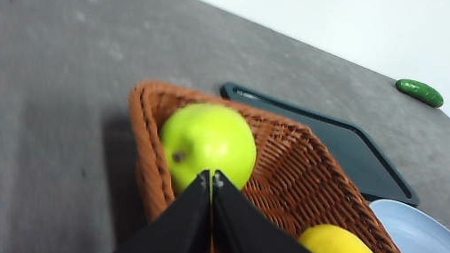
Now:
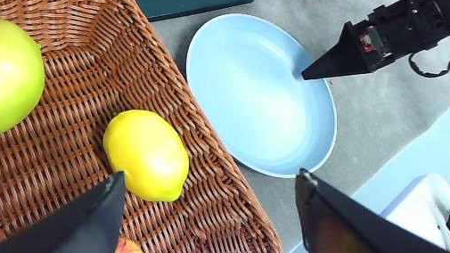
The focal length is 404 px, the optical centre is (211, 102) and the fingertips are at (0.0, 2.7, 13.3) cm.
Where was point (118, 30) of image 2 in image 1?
[303, 169]
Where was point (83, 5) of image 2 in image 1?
[277, 139]
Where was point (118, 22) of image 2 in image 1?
[305, 161]
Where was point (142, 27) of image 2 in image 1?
[332, 163]
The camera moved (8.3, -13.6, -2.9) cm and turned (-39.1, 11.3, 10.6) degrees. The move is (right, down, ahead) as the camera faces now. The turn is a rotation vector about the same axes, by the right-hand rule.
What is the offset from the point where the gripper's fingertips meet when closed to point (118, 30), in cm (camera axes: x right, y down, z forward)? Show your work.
Same point in image 1: (303, 169)
Lens distortion: small
Corrected for the turn = (303, 169) rotated by (39.1, -11.3, -10.6) degrees = (210, -139)
Shift in y = -139 - 30 = -169 px
Pixels from centre = -139 - 102 = -241 px
Depth = (focal length × move down - pixels from centre × move ahead) / shift = (404 × (-13.6) - (-241) × (-2.9)) / (-169) = (-5494.4 - 698.9) / (-169) = -6193.3 / (-169) = 36.6 cm
Right of the camera = (x - centre x) × depth / focal length = (118 - 211) × 36.6 / 404 = -8.4 cm
Down from the camera = (y - centre y) × depth / focal length = (30 - 102) × 36.6 / 404 = -6.5 cm
Offset = (right, down, depth) - fingertips = (-8.4, -6.5, 36.6) - (0.0, 2.7, 13.3) = (-8.4, -9.2, 23.3) cm
If I closed now, would that point be between the fingertips? no
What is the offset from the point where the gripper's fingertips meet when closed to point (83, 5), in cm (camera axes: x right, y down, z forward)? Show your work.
Same point in image 1: (277, 139)
Lens distortion: small
Corrected for the turn = (277, 139) rotated by (39.1, -11.3, -10.6) degrees = (176, -175)
Shift in y = -175 - 5 = -180 px
Pixels from centre = -175 - 102 = -277 px
Depth = (focal length × move down - pixels from centre × move ahead) / shift = (404 × (-13.6) - (-277) × (-2.9)) / (-180) = (-5494.4 - 803.3) / (-180) = -6297.7 / (-180) = 35.0 cm
Right of the camera = (x - centre x) × depth / focal length = (83 - 211) × 35.0 / 404 = -11.1 cm
Down from the camera = (y - centre y) × depth / focal length = (5 - 102) × 35.0 / 404 = -8.4 cm
Offset = (right, down, depth) - fingertips = (-11.1, -8.4, 35.0) - (0.0, 2.7, 13.3) = (-11.1, -11.1, 21.7) cm
If I closed now, would that point be between the fingertips? no
